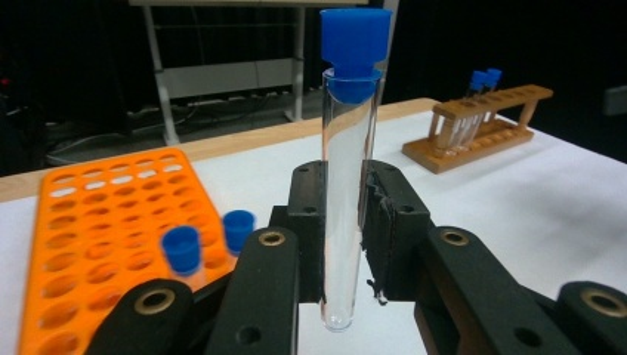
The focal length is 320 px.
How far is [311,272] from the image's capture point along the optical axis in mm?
85

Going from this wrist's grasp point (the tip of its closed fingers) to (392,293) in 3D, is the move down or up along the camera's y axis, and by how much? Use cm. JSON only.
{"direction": "down", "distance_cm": 2.4}

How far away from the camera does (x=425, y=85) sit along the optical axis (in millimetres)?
1463

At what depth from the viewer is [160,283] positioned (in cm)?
6.2

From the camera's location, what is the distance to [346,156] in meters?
0.074

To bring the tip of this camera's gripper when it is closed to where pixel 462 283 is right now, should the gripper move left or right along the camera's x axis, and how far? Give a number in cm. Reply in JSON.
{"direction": "right", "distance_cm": 1.6}

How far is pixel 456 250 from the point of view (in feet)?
0.219

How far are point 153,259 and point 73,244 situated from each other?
0.059m

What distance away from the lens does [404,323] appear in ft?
0.795

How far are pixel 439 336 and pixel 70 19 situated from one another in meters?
1.743

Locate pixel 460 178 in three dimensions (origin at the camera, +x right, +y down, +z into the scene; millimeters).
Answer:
(196, 0, 424)

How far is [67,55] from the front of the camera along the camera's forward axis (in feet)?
4.613

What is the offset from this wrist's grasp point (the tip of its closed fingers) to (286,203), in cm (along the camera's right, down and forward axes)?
(-4.0, 2.2, 24.4)

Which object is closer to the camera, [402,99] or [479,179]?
[479,179]

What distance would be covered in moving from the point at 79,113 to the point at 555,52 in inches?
79.08

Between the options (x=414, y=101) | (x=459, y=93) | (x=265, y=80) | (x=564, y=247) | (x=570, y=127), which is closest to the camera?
(x=564, y=247)

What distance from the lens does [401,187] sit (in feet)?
0.283

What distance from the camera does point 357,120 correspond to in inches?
2.73

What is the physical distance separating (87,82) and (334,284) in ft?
5.795

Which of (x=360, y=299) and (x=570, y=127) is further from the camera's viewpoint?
(x=570, y=127)

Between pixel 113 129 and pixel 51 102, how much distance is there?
382 mm

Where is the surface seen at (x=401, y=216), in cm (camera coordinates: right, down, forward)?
(2.1, 0.9, 7.4)

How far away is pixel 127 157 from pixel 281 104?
2.035 meters

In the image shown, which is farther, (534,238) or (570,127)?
(570,127)

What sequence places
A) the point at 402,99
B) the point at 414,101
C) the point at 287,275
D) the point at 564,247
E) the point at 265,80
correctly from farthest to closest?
the point at 265,80 > the point at 402,99 > the point at 414,101 > the point at 564,247 > the point at 287,275

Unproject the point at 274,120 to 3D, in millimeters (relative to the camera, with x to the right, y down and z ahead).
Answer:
(-244, -366, 2051)

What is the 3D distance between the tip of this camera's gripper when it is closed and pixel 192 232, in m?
0.072
